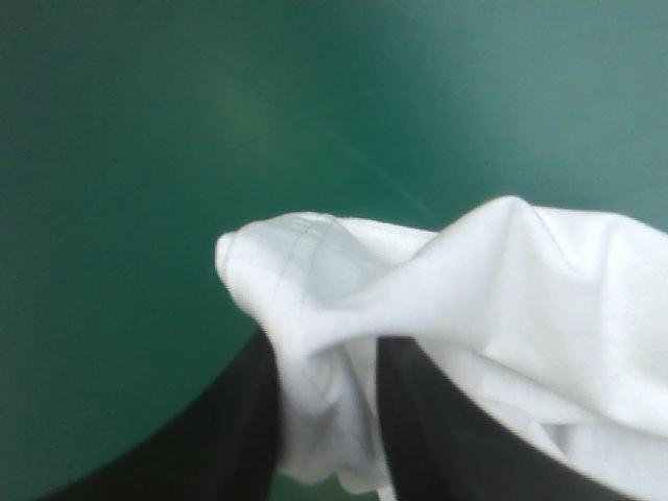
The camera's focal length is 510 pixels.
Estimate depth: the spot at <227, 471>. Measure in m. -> 0.064 m
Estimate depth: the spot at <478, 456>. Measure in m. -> 0.068 m
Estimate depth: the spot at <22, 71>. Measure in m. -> 0.273 m
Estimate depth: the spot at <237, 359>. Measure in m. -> 0.098 m
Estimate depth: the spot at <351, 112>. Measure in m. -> 0.201 m
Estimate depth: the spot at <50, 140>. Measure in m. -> 0.265 m
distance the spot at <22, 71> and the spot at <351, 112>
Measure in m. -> 0.187 m
